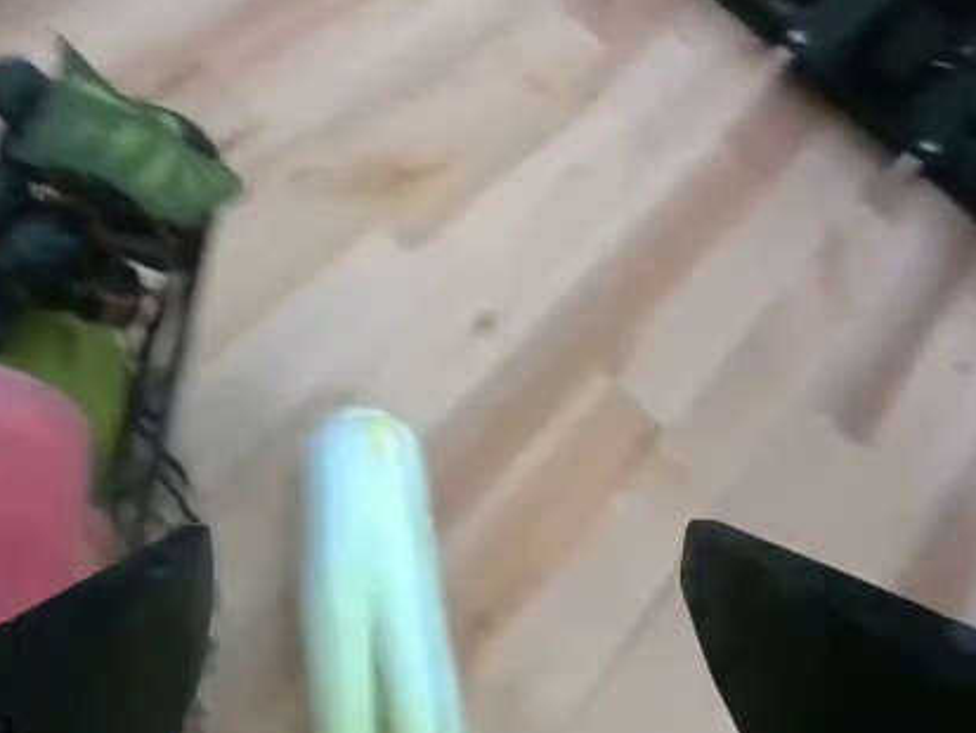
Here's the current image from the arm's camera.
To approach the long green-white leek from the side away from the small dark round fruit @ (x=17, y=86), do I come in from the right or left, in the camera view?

right

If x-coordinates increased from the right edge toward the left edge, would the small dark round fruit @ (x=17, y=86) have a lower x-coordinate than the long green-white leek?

no

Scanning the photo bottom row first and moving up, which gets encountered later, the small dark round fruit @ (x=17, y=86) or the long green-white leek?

the small dark round fruit

